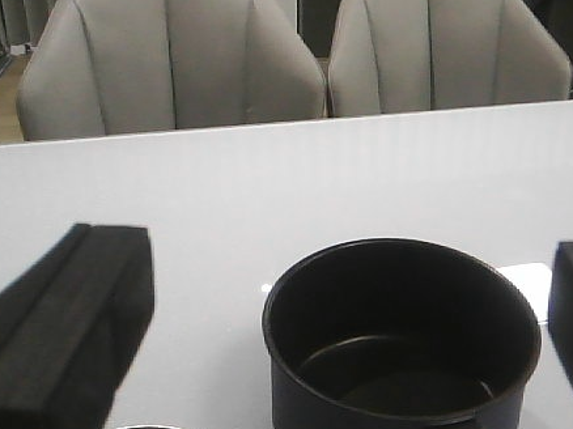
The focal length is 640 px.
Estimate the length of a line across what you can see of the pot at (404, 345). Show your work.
Physical size ≈ 15.0 cm
Edge pixels: (271, 354), (538, 354)
Apparent size = 538 − 271 = 267 px
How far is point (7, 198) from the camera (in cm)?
69.6
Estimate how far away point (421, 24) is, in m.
1.28
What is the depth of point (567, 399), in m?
0.45
